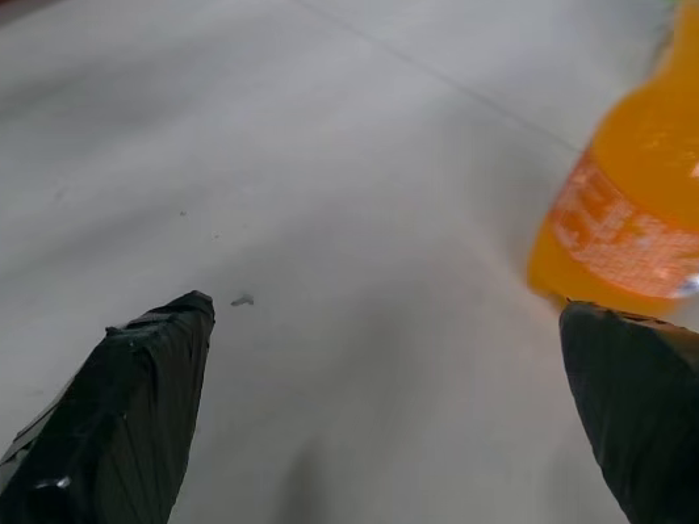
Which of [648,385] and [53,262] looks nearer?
[648,385]

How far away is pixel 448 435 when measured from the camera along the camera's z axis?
15.1 centimetres

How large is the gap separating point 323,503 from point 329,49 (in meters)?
0.26

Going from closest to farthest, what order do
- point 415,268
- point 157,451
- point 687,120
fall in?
point 157,451 < point 687,120 < point 415,268

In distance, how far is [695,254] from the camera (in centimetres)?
15.5

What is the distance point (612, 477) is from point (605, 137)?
0.12 metres

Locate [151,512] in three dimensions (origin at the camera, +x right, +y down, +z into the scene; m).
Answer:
(-0.027, 0.035, 0.070)

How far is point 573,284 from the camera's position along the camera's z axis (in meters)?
0.19

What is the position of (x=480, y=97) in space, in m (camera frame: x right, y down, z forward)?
(0.074, -0.092, 0.296)

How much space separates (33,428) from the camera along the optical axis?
2.36 inches

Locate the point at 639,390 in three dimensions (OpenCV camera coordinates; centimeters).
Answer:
(4.3, 1.9, 7.7)

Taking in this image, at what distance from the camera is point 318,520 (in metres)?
0.13

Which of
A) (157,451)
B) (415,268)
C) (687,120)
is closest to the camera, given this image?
(157,451)

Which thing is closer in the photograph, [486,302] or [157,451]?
[157,451]

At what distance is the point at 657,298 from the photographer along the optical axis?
0.17 m

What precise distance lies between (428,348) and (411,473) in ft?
0.14

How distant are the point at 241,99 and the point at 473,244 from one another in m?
0.14

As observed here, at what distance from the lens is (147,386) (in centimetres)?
6.9

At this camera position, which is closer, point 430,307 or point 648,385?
point 648,385

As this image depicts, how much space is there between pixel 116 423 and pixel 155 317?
0.03 meters

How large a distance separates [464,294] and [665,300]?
0.06 meters

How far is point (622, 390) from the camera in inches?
3.19

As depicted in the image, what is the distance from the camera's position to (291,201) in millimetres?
212
